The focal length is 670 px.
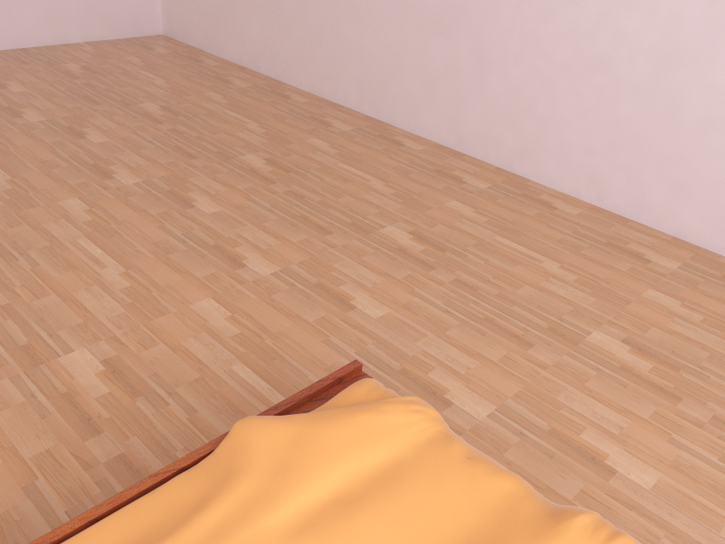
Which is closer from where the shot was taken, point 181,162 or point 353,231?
point 353,231

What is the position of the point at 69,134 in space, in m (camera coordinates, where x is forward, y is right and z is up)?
(2.89, -1.25, 0.59)

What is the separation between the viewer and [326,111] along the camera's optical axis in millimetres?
3460

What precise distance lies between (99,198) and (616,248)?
1846 millimetres

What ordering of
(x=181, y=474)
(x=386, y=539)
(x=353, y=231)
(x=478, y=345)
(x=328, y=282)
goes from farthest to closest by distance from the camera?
(x=353, y=231) > (x=328, y=282) > (x=478, y=345) > (x=181, y=474) > (x=386, y=539)

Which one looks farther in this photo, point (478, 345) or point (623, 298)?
point (623, 298)

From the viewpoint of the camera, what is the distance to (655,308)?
2.07 m

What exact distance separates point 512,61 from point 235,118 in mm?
1321

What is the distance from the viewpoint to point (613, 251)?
2376mm

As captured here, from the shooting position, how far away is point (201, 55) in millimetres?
4204

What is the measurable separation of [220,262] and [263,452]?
1.17 metres

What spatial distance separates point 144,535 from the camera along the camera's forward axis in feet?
2.88

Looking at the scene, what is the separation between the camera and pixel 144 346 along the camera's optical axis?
171cm

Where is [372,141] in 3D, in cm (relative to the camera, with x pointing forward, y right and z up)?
(313, 5, 61)

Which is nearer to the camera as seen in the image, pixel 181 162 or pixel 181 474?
pixel 181 474

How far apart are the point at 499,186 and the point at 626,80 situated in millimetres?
627

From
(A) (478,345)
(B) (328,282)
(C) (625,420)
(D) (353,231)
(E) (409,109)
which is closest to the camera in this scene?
(C) (625,420)

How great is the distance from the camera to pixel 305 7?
353 centimetres

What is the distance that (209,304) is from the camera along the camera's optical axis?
1889 mm

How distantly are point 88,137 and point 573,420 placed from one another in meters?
2.30

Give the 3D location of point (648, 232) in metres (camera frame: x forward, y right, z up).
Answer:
(2.54, 1.09, 0.15)

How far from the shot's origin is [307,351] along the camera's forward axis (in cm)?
174

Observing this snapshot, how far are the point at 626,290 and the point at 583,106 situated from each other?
33.4 inches
